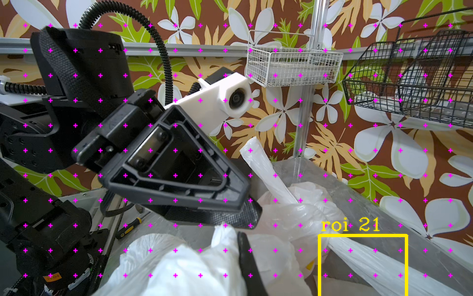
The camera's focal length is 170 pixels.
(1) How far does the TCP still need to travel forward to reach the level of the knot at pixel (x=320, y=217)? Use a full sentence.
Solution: Along where the gripper points, the separation between its tips and the knot at pixel (x=320, y=217) is 4.7 inches.
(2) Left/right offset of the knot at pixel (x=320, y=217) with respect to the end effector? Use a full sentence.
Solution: The side offset from the fingertips to the knot at pixel (x=320, y=217) works out to 5.0 inches right.
